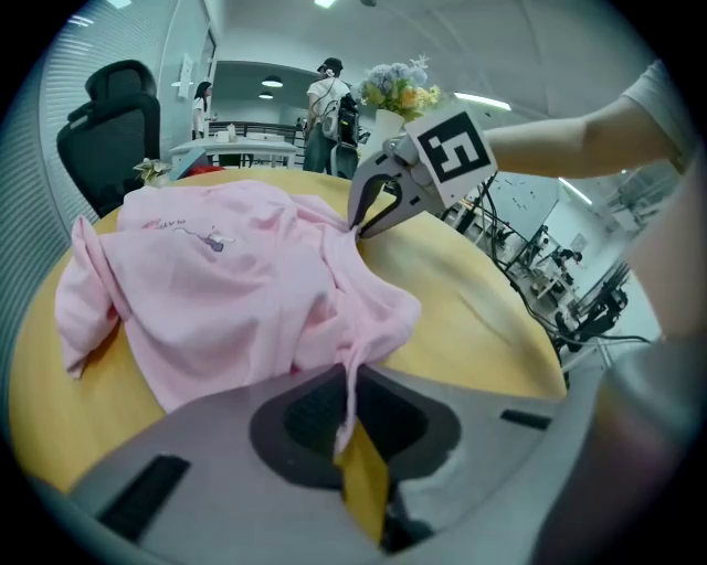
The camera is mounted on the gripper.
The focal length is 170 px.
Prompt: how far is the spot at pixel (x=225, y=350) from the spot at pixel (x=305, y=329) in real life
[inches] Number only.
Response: 2.3

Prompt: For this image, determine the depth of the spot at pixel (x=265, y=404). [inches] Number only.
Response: 2.1

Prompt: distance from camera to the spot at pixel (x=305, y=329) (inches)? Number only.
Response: 4.4

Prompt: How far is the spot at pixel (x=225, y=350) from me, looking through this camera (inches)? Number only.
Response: 3.6

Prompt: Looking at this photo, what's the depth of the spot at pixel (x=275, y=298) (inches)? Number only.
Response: 4.4

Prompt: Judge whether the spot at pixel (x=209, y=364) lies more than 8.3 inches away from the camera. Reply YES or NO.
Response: NO

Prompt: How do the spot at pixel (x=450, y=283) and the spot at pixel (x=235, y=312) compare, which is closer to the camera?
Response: spot at pixel (x=235, y=312)

